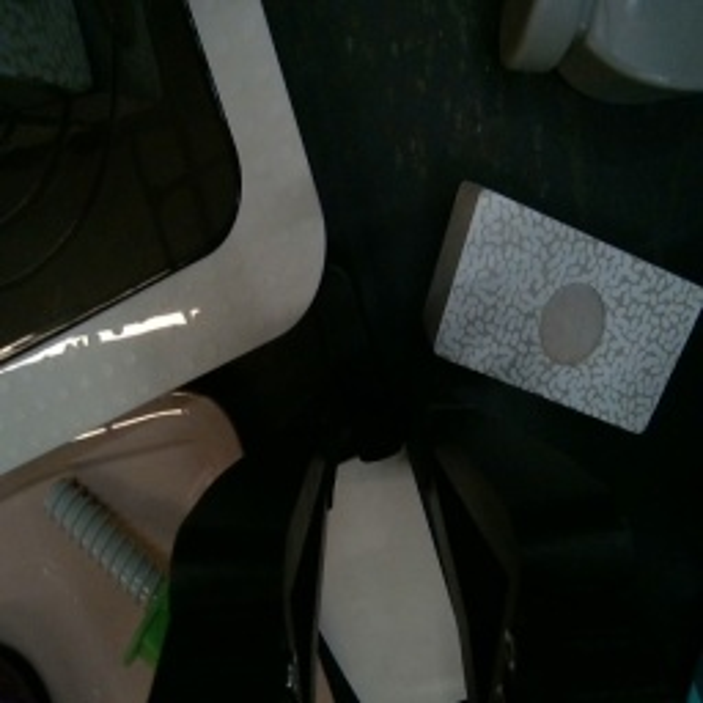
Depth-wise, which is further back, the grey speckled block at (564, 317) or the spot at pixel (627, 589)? The grey speckled block at (564, 317)
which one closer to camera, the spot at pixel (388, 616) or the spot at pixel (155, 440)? The spot at pixel (155, 440)
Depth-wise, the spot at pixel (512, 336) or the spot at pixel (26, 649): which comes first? The spot at pixel (512, 336)
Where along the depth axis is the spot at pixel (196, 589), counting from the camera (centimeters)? 7.2 centimetres
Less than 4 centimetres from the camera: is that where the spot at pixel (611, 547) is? Nope
